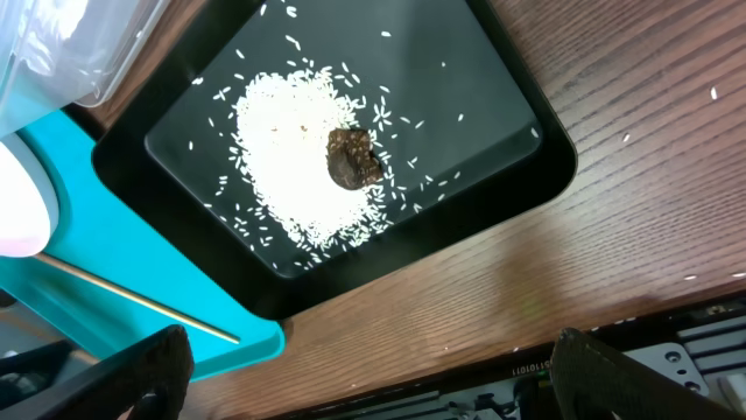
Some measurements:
the black tray @ (x=516, y=165) L/R of the gripper: Right.
end effector approach distance the black tray @ (x=516, y=165): 0.158 meters.
